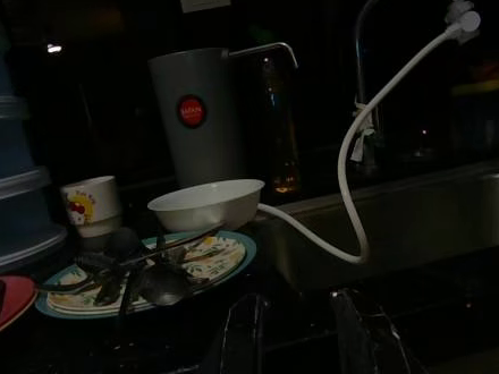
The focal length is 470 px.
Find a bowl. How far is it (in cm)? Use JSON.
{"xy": [223, 202], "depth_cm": 55.9}
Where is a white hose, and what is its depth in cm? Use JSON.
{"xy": [347, 195], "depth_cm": 63.1}
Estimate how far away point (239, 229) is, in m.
0.61
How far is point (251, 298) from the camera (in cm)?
10.3
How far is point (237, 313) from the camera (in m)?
0.10
